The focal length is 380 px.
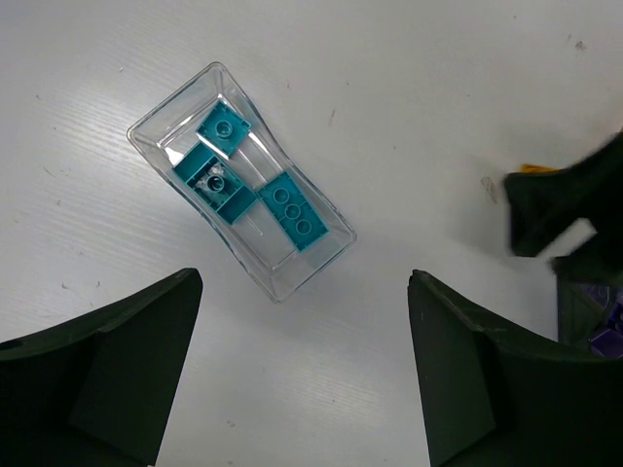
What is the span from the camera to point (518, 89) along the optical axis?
366 mm

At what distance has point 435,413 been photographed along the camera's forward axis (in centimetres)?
10.7

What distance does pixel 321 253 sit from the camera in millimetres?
349

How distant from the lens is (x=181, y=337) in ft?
0.434

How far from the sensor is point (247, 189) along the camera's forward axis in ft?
0.953

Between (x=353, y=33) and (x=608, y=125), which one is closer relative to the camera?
(x=353, y=33)

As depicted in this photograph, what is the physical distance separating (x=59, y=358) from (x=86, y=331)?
0.047 feet

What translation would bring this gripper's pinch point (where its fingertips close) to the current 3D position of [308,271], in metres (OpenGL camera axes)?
(0.003, -0.015, -0.199)

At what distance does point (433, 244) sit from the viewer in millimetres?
370

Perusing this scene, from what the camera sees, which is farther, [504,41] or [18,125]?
[504,41]

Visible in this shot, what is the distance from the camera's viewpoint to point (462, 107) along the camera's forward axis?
357mm

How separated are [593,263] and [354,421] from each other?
0.847 feet

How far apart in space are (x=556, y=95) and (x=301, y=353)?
356 millimetres

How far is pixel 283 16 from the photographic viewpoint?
31.6 centimetres

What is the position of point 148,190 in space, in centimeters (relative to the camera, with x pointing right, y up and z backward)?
(-13.4, 3.9, -31.3)

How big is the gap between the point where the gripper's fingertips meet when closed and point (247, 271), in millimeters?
196

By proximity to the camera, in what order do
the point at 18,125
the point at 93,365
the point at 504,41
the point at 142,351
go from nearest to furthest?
the point at 93,365 → the point at 142,351 → the point at 18,125 → the point at 504,41

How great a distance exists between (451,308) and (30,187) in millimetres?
328

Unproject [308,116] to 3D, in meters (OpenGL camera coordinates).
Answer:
(-0.003, 0.104, -0.330)

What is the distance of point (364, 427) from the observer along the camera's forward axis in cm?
38.2

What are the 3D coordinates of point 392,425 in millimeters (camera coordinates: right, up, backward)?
(83, -193, -389)

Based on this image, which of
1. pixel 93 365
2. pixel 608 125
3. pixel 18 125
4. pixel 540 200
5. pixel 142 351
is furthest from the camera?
pixel 608 125

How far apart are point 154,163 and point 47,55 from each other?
0.108m

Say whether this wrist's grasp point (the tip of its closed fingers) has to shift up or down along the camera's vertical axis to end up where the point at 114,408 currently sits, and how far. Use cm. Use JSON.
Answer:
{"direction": "down", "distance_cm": 2.5}

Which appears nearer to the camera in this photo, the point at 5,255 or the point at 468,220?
the point at 5,255

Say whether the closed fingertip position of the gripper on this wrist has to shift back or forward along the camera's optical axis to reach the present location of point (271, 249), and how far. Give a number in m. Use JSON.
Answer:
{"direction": "forward", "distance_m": 0.190}

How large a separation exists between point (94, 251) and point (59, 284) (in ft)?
0.127
